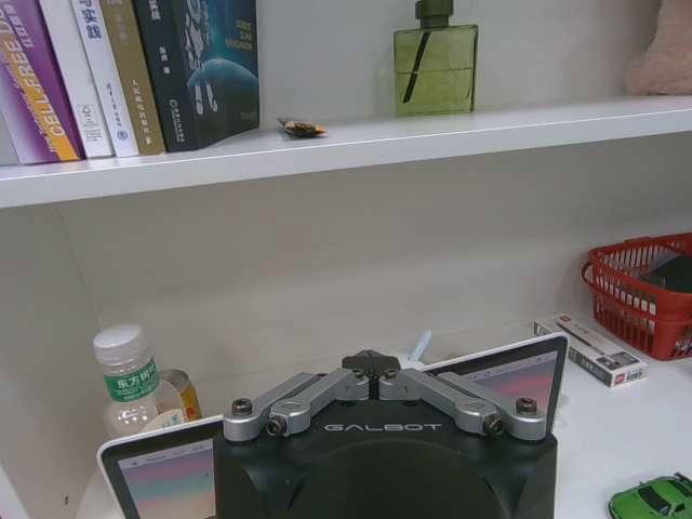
<question>Can you tell if the green toy car @ (651, 497) is more than 25 inches away from the camera? (yes/no)</question>
<answer>no</answer>
<question>Estimate how far point (70, 270) lies from the green toy car @ (651, 497) in the physical scene. Round it.</question>
<answer>26 inches</answer>
<question>Depth comparison between point (675, 487) and point (556, 27): which is farther?</question>
<answer>point (556, 27)</answer>
